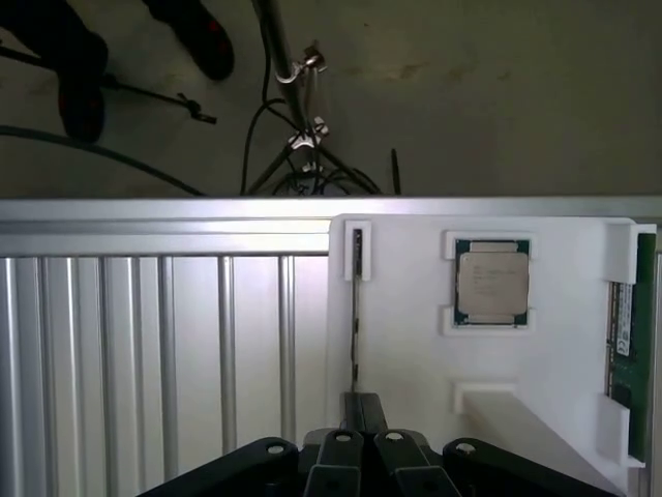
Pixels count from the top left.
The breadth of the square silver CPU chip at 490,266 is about 43 millimetres.
